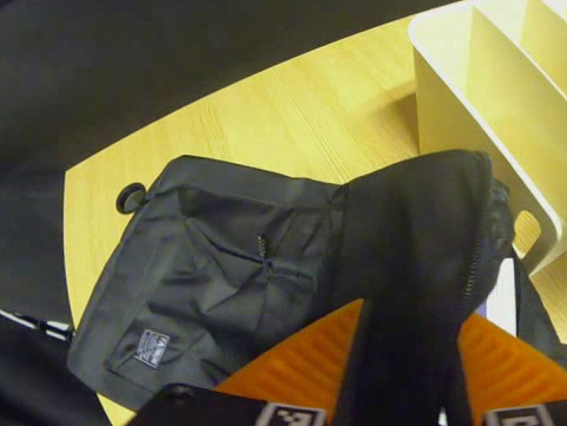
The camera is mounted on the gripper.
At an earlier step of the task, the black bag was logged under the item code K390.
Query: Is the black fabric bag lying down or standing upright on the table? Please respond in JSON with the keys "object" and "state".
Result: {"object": "black fabric bag", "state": "lying down"}
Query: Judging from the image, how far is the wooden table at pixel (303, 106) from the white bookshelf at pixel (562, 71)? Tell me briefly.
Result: 35.5cm or so.
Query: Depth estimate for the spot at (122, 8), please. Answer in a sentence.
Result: I'd say 38.6cm.
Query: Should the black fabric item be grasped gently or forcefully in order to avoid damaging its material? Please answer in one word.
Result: Gently
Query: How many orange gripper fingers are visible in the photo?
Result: There are two orange gripper fingers visible.
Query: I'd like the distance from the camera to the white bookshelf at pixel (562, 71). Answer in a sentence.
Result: It's 29.6cm away.
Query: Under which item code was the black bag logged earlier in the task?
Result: The black bag was logged under the item code K390.
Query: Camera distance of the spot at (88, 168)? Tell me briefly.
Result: Close to 63.4cm.
